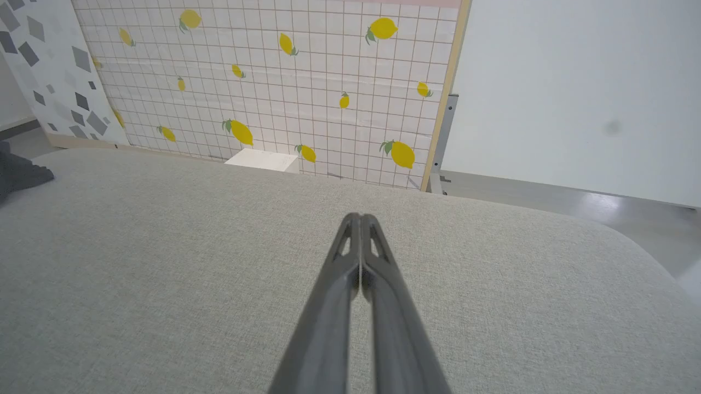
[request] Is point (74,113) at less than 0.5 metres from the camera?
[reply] nope
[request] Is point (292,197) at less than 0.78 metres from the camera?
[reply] yep
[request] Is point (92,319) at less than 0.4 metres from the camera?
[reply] yep
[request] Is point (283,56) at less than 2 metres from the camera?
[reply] yep
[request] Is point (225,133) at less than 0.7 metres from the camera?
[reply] nope
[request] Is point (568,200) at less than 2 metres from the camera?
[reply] yep
